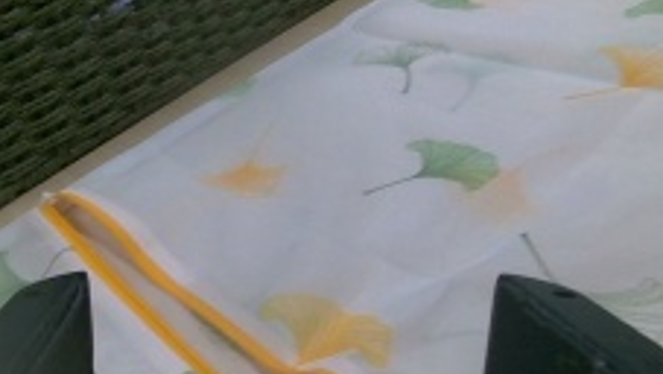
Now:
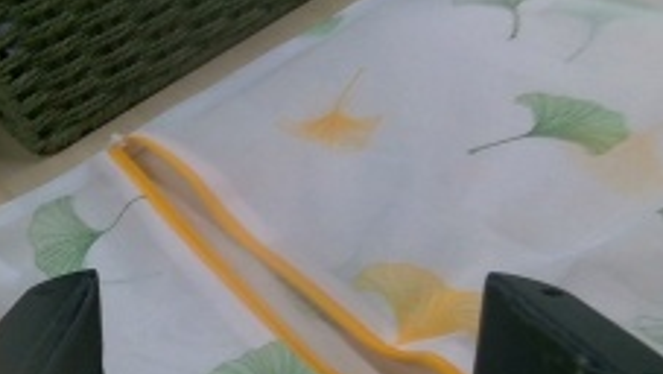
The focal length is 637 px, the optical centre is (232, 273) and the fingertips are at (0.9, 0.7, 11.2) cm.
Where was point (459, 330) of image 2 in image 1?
[352, 349]
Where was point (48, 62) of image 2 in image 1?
out of view
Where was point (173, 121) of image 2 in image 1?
[101, 178]
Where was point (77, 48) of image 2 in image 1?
[9, 115]
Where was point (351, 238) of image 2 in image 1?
[258, 274]
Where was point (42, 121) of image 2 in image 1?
out of view
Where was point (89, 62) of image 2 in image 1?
[21, 127]
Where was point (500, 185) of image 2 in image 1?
[391, 220]
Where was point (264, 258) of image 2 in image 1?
[181, 297]
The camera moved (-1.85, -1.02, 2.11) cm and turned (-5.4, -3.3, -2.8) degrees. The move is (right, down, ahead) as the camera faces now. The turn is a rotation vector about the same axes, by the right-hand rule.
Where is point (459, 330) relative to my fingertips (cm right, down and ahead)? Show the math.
Same point in image 1: (352, 349)
Lens distortion: small
With the camera's turn undone = (352, 349) rotated by (5.4, 3.3, 2.8) degrees = (387, 296)
Parallax in x = 387 − 459 = -72 px
Pixels from centre = 387 − 232 = 155 px
Depth = (focal length × move right − pixels from centre × move ahead) / parallax = (637 × (-1.85) − 155 × 2.11) / (-72) = (-1178.45 − 327.05) / (-72) = -1505.5 / (-72) = 20.9 cm
Right of the camera = (x − centre x) × depth / focal length = (459 − 232) × 20.9 / 637 = 7.4 cm
Down from the camera = (y − centre y) × depth / focal length = (330 − 273) × 20.9 / 637 = 1.9 cm
Offset = (right, down, depth) − fingertips = (7.4, 1.9, 20.9) − (0.9, 0.7, 11.2) = (6.5, 1.2, 9.7) cm
Would closing now pinch that exact spot? no
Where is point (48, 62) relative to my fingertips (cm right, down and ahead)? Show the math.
Same point in image 1: out of view, so can't triangulate
Depth ≈ 32.3 cm
Right of the camera = (x − centre x) × depth / focal length = (48 − 232) × 32.3 / 637 = -9.3 cm
Down from the camera = (y − centre y) × depth / focal length = (62 − 273) × 32.3 / 637 = -10.7 cm
Offset = (right, down, depth) − fingertips = (-9.3, -10.7, 32.3) − (0.9, 0.7, 11.2) = (-10.2, -11.4, 21.1) cm
Would closing now pinch that exact spot? no
